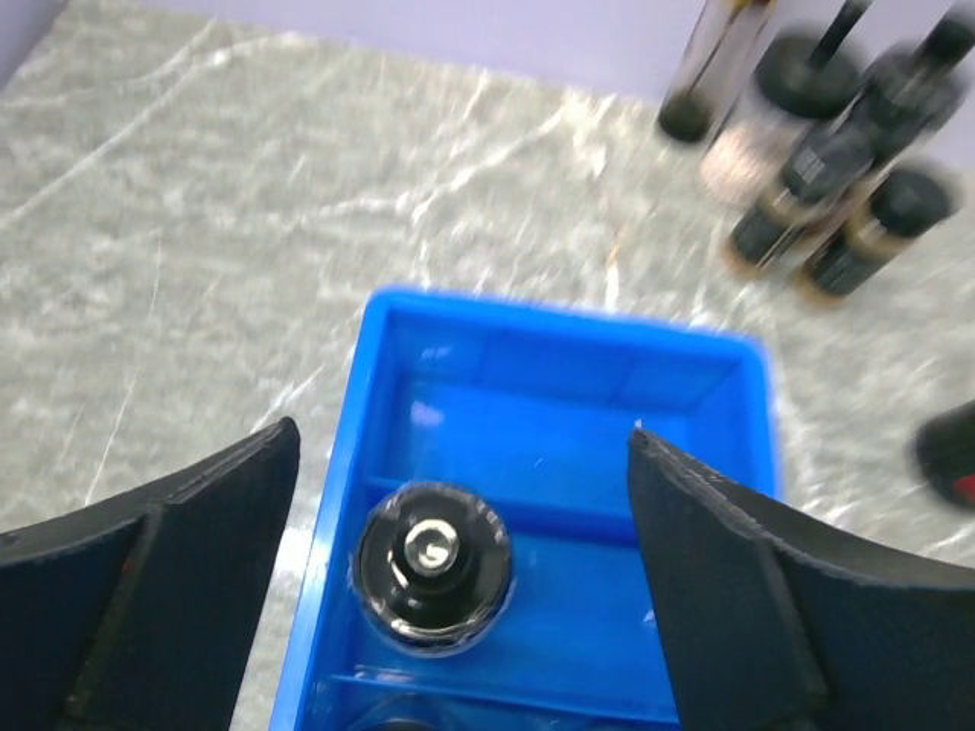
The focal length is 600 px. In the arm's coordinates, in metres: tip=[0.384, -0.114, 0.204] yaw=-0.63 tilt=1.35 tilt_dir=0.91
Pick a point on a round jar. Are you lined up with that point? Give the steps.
Round jar: pixel (434, 556)
Where the gripper would land, going straight down: (446, 510)
Gap right in the image ≈ -0.003 m
Gap up in the image ≈ -0.017 m
Image right, in the arm's axes = (cos(yaw), sin(yaw)) = (cos(-0.63), sin(-0.63)) = (0.808, -0.589)
Image up, in the arm's axes = (-sin(yaw), cos(yaw)) = (0.589, 0.808)
Move = gap right · image right + gap up · image up = -0.003 · (0.808, -0.589) + (-0.017) · (0.589, 0.808) = (-0.012, -0.012) m
Target = tip + move = (0.384, -0.114) + (-0.012, -0.012) = (0.372, -0.126) m
Length of the move = √((-0.012)² + (-0.012)²) = 0.017 m
Lined up (within 0.02 m)? 0.017 < 0.02, so yes
